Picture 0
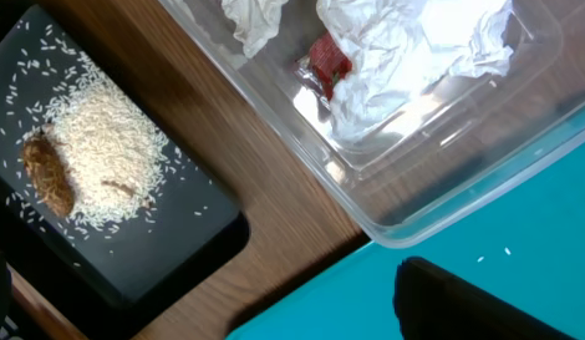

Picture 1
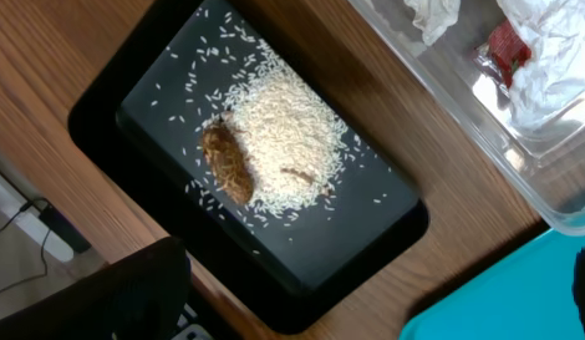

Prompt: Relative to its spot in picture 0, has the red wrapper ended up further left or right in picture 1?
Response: right

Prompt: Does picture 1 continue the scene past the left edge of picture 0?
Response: yes

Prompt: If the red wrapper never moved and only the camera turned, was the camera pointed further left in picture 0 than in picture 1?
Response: no

